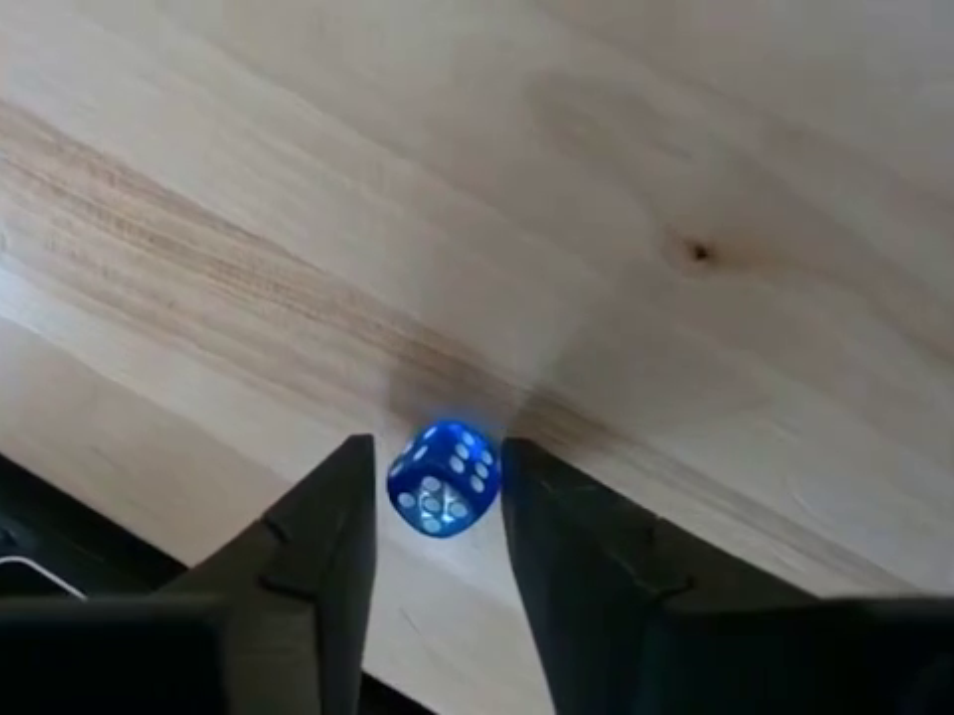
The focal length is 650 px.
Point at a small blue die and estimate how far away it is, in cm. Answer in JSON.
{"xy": [446, 479], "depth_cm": 9.5}
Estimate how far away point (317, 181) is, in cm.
9.1
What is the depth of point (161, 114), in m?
0.095
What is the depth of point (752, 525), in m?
0.092
